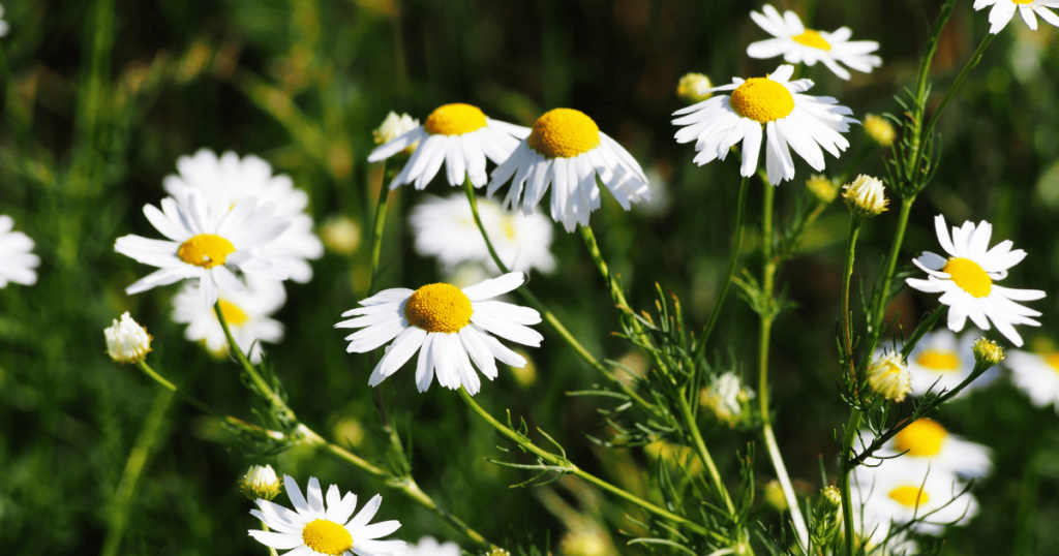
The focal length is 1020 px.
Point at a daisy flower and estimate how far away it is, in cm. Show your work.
Location: (443, 332)
Edges: (337, 328), (538, 321)
Span in pixels = sqrt((538 - 337)**2 + (328 - 321)**2) = 201 px
Real span ~ 3.1 cm
Depth = focal length * real span / span in pixels = 1020 * 3.1 / 201 = 15.7 cm
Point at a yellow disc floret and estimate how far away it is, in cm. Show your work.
Location: (564, 133)
Edges: (530, 135), (599, 131)
Span in pixels = sqrt((599 - 530)**2 + (135 - 131)**2) = 69 px
Real span ~ 1.1 cm
Depth = focal length * real span / span in pixels = 1020 * 1.1 / 69 = 16.3 cm
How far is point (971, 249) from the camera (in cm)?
15.7
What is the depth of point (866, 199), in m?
0.153
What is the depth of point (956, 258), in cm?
15.5
